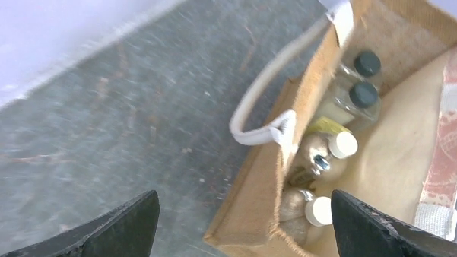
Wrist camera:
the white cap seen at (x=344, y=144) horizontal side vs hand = right
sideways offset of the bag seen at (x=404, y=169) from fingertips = 0.181 meters to the right
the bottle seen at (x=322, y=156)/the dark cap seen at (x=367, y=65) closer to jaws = the bottle
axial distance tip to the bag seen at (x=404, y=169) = 0.119 meters
